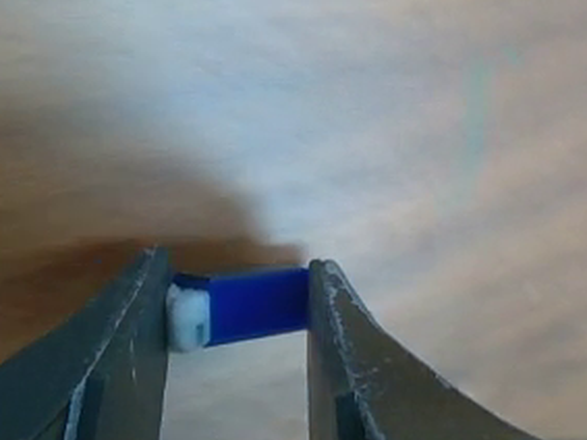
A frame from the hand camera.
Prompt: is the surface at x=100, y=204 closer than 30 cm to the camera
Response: Yes

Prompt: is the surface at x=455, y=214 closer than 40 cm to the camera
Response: Yes

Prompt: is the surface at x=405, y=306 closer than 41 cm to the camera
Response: Yes

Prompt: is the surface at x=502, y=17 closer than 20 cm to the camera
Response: Yes

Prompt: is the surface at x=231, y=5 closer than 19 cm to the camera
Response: Yes

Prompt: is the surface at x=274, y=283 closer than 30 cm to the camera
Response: Yes

